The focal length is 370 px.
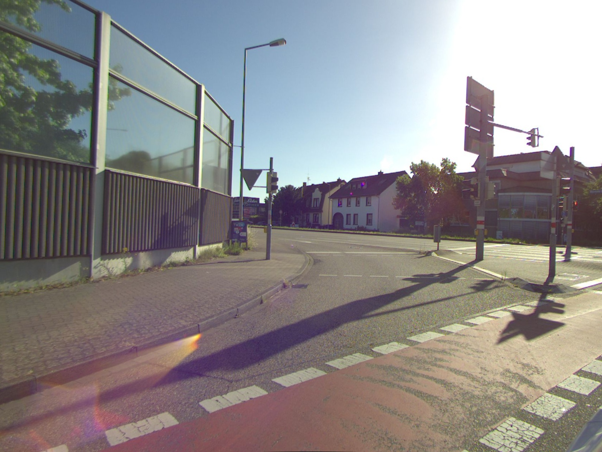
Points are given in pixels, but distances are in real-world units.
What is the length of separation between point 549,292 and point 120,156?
32.1ft

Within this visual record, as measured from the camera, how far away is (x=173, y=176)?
34.5 feet

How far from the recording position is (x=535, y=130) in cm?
1732

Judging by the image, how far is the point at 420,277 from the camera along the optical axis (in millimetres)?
9799

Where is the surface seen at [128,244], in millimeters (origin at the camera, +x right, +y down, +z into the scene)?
(-3919, 403, 8641)

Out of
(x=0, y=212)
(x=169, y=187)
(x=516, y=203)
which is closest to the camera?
(x=0, y=212)

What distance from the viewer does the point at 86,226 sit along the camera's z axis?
7.55 m

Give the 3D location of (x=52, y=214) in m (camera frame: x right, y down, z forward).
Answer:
(-4.58, -0.21, 7.03)

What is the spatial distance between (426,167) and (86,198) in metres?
49.2

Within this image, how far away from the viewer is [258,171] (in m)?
13.4

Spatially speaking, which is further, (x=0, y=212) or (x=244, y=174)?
(x=244, y=174)

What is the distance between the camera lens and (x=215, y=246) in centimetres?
1339

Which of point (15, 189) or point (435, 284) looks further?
point (435, 284)

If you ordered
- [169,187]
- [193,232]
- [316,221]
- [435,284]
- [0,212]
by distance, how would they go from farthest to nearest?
[316,221] → [193,232] → [169,187] → [435,284] → [0,212]

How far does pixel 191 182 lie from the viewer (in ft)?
37.4

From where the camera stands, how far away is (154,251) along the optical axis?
9748 mm

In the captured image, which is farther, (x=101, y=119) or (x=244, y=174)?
(x=244, y=174)

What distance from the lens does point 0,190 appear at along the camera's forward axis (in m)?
6.32

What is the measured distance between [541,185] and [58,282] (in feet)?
182

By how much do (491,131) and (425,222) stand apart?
44.5 meters

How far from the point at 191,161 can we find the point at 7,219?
5523 millimetres

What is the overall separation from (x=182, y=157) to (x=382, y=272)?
662 centimetres

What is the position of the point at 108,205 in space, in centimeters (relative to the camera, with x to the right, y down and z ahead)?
(-406, -43, 802)
